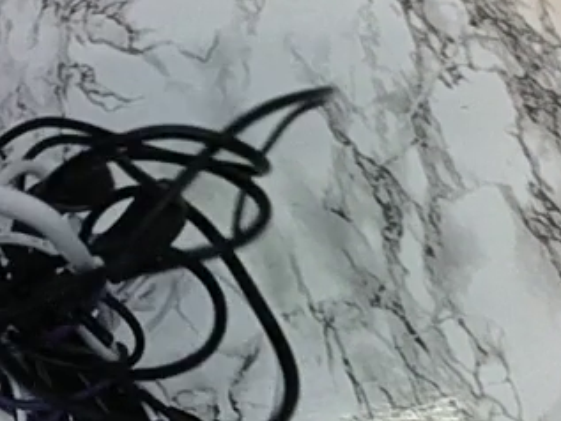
[request] Is it the surface at (549, 107) or the surface at (480, 416) that's closer to the camera?
[reply] The surface at (480, 416)
[request] What depth would a depth sensor at the camera report for the surface at (179, 20)?
[reply] About 10 inches
[request] Is the surface at (430, 386) farther from the camera than the surface at (484, 20), or is it the other way around?
[reply] The surface at (484, 20)
[request] Need depth of the surface at (335, 273) from the camera.
[reply] About 8 inches
[request] Tell me the distance between the camera and the surface at (165, 278).
[reply] About 8 inches
[request] I want to know how far the surface at (549, 107) is from the surface at (179, 20).
[reply] About 7 inches
